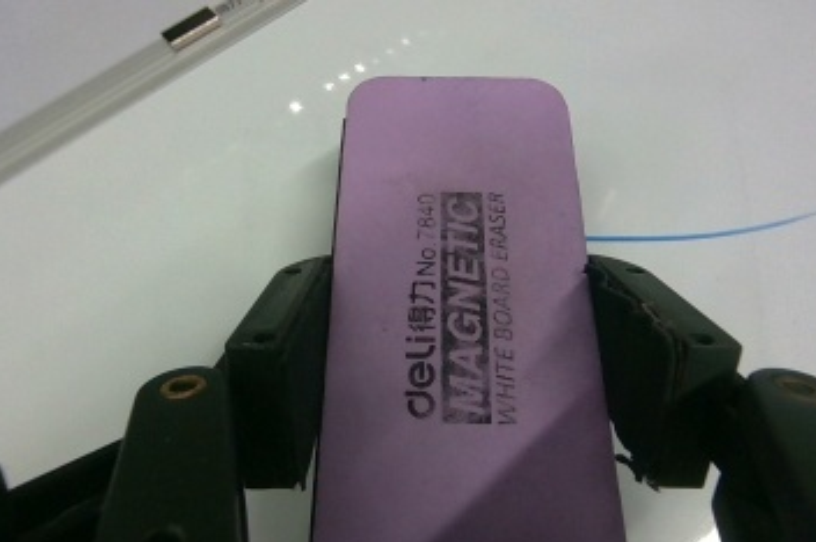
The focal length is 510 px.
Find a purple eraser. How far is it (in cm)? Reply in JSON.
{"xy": [467, 464], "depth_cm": 7.8}
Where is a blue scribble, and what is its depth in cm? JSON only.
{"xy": [756, 228], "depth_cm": 13.1}
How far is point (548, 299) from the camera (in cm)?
8.7
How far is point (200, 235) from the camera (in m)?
0.139
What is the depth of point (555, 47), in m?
0.158
